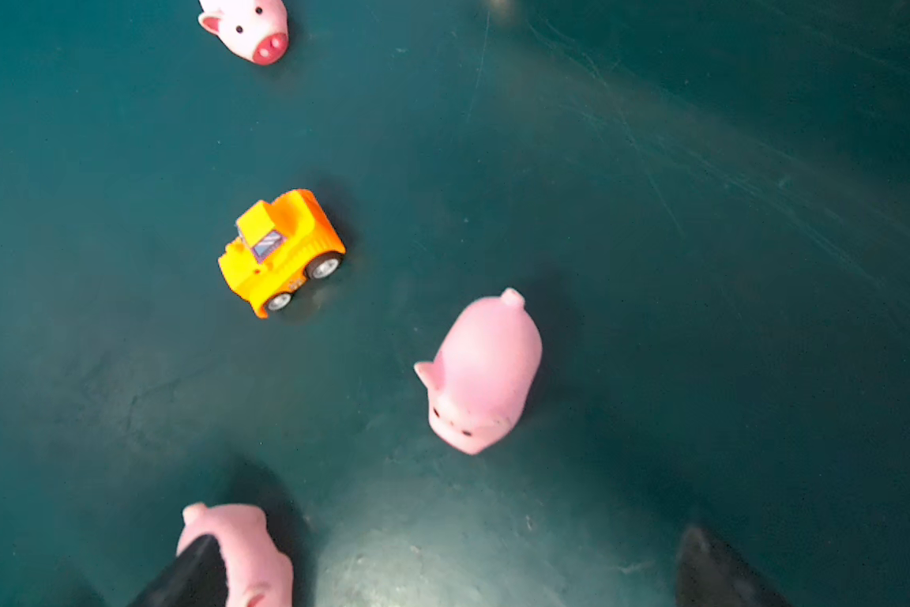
Would it be wrong to say the gripper is to the right of the orange vehicle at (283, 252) in the wrist camera image?
No

If the orange vehicle slid a bit leftward in the camera's view, would the room between it and the gripper become larger or smaller?
Larger

